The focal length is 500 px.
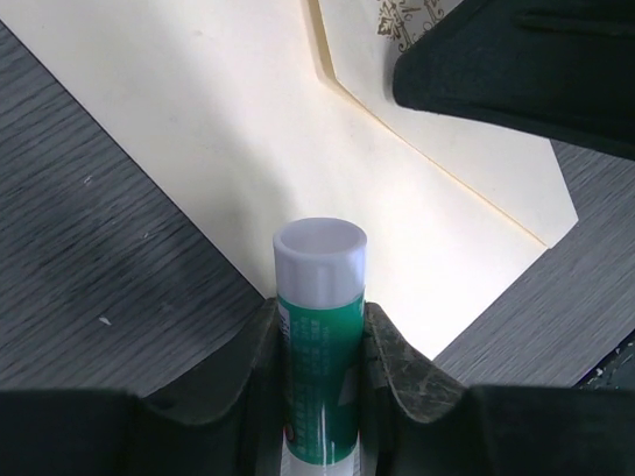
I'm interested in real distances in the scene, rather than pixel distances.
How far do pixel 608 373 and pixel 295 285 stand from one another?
223 millimetres

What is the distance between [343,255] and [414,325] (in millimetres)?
88

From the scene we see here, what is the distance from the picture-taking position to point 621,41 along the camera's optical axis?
0.102 metres

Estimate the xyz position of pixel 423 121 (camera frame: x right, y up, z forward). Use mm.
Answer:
(32, 35, 152)

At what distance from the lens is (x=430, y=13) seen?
0.141 m

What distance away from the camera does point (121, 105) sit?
0.376 feet

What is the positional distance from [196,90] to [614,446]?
11.2cm

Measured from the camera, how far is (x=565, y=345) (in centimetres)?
22.6

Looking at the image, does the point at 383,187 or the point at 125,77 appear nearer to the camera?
the point at 125,77

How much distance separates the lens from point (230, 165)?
5.12 inches

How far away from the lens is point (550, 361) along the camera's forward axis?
225 mm

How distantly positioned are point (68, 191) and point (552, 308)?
19.0cm

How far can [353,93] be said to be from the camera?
13.9 cm

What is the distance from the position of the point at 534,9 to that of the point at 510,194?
80 mm

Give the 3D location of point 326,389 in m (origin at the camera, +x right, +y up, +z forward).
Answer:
(0.002, -0.034, 0.111)

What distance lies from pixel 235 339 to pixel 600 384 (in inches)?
8.74

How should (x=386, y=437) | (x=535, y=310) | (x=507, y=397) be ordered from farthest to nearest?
(x=535, y=310) > (x=386, y=437) > (x=507, y=397)

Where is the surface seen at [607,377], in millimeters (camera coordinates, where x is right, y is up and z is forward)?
(149, -72, 253)

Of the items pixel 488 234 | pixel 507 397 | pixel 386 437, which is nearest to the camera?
pixel 507 397

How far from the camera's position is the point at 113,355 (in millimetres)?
133

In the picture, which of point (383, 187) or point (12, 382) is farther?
point (383, 187)

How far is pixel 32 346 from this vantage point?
12.3cm
